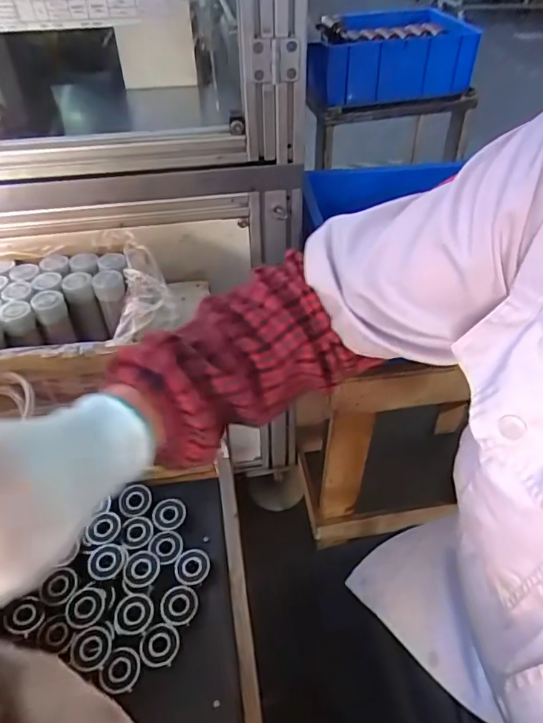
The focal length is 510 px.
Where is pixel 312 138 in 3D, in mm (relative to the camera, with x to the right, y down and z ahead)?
(119, -643, 1451)

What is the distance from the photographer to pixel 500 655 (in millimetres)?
344

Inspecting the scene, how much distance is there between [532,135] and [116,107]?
0.895m

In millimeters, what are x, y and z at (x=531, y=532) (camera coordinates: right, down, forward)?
(139, 91, 274)

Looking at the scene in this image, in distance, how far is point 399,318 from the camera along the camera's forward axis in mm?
334

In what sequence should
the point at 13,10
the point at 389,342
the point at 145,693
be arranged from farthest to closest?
the point at 13,10 → the point at 145,693 → the point at 389,342

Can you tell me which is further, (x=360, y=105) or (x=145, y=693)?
(x=360, y=105)

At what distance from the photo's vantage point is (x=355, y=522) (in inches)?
44.19

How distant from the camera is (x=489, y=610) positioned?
1.174 ft

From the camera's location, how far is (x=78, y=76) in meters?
0.914

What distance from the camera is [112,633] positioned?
0.429 m

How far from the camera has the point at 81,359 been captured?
53.3cm

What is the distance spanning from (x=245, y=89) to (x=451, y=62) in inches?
41.58

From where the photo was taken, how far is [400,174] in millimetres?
933

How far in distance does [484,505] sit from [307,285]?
7.12 inches

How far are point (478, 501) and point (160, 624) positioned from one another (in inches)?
11.05

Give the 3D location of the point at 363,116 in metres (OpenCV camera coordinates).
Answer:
(0.266, -0.706, 1.446)

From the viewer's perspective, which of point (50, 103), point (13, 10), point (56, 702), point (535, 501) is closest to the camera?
point (56, 702)

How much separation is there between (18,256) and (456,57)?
4.301ft

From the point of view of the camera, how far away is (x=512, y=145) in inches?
10.53

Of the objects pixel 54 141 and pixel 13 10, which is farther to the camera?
pixel 54 141

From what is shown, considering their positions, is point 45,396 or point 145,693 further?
point 45,396

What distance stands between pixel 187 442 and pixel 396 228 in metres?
0.188
